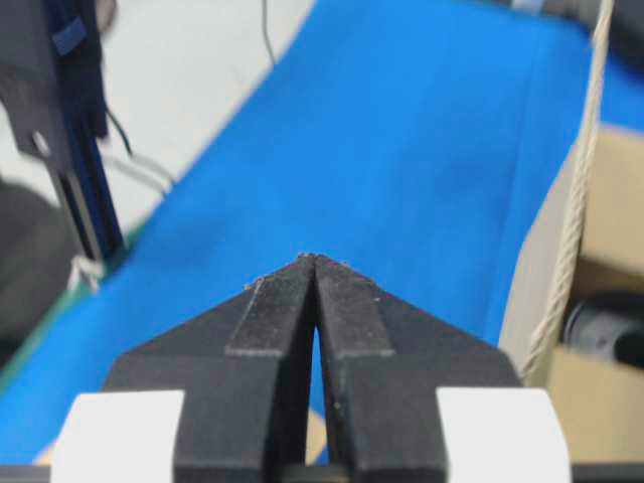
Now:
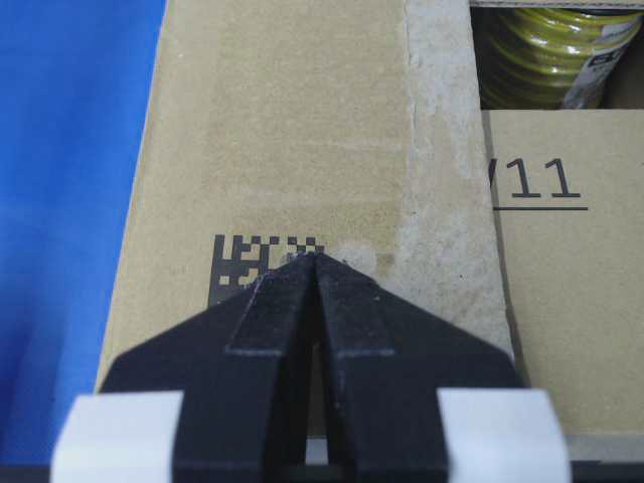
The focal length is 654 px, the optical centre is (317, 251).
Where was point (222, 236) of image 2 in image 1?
out of view
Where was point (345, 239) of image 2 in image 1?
out of view
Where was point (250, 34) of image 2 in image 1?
[588, 357]
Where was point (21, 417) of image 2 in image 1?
out of view
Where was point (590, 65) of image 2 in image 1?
out of view
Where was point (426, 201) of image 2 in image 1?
out of view
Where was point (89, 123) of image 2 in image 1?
hidden
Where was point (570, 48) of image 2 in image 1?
out of view
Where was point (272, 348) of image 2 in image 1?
on the gripper
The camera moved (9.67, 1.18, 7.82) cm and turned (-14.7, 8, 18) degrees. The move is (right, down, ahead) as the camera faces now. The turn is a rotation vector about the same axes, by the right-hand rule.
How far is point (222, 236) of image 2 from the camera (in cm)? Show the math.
Match in image 1: out of view, so can't triangulate
Estimated depth ≈ 18.3 cm
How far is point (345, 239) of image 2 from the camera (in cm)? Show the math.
Match in image 1: out of view, so can't triangulate
Estimated depth ≈ 18.2 cm
